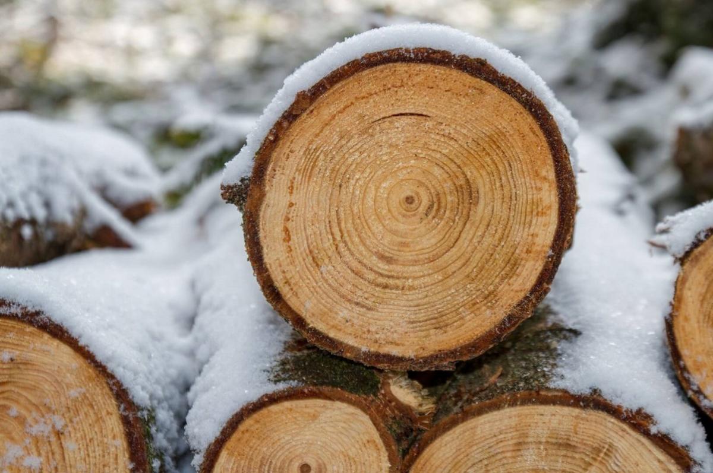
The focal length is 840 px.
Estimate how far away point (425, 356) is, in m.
0.642
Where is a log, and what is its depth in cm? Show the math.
Pixel: (409, 197)
Edge pixels: (306, 337), (511, 57)
Size in the image = √((511 - 306)² + (337 - 57)²) = 347 px
True size ≈ 26.0 cm
Depth = focal length · true size / size in the image = 840 · 26.0 / 347 = 62.9 cm
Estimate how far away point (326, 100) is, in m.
0.618
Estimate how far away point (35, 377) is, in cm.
63.0
